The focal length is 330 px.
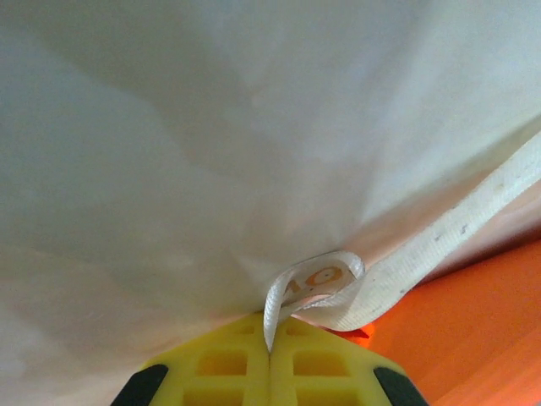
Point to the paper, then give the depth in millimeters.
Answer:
[194, 169], 39 millimeters

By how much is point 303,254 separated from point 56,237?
1.74 inches

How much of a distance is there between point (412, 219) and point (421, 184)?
0.60 inches

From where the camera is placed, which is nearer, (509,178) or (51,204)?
(51,204)

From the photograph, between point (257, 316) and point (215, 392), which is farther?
point (257, 316)

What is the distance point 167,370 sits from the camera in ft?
0.20

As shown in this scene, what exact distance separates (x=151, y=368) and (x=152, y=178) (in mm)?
42

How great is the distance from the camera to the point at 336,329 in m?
0.10

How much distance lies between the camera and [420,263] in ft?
0.29

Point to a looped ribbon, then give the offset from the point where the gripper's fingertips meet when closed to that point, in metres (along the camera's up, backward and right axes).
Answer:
(317, 283), offset (0.015, 0.013, 0.012)

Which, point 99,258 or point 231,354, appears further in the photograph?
point 231,354

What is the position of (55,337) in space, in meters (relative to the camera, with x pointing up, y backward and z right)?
(-0.023, -0.057, -0.036)

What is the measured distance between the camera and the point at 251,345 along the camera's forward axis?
70 millimetres

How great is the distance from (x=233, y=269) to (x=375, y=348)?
84 millimetres

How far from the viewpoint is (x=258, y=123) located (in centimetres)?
3.7

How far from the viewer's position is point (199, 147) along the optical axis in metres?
0.04

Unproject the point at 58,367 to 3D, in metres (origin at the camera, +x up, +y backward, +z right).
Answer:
(-0.033, -0.067, -0.042)

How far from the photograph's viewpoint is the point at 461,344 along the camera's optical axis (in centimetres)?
10.9

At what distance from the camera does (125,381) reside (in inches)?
3.57
